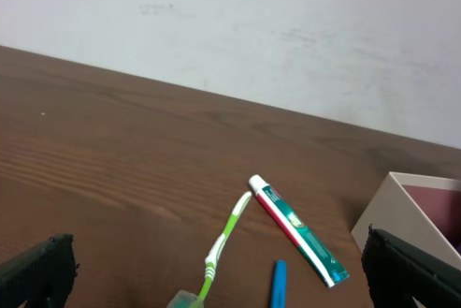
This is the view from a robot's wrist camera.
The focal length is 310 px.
1. The arm must reach the toothpaste tube located at (333,273), starting from the toothbrush located at (212,259); which direction across the image is that, left or right?
right
2. If a detector's box for the toothbrush located at (212,259) landed squarely on the toothpaste tube located at (333,273), is the box displaced to the right or left of where it belongs?
right
